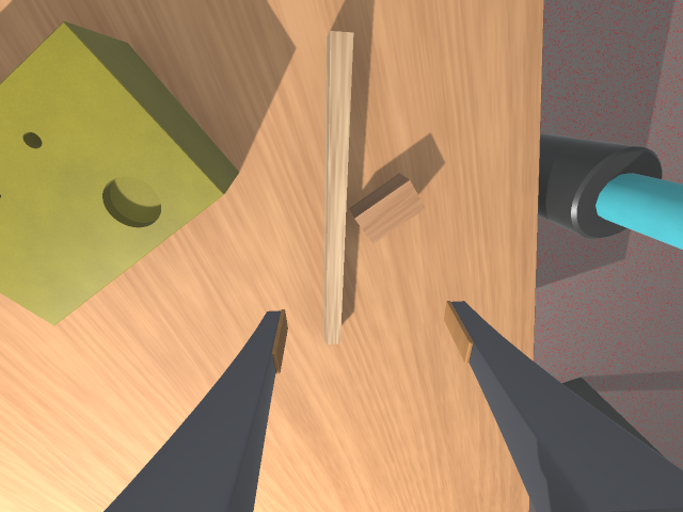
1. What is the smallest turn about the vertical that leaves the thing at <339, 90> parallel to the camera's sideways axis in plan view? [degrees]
About 88 deg.
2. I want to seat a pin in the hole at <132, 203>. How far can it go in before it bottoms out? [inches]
About 0.3 inches.
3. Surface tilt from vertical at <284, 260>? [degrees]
About 90 deg.
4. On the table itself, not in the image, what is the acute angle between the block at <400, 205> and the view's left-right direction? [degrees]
About 34 deg.
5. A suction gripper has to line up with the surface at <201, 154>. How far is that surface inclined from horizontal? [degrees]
About 90 deg.
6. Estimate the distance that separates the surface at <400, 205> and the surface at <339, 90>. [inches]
About 3.9 inches.
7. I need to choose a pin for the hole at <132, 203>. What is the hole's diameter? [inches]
About 1.3 inches.
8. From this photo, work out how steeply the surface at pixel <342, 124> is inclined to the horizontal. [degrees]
About 0 deg.
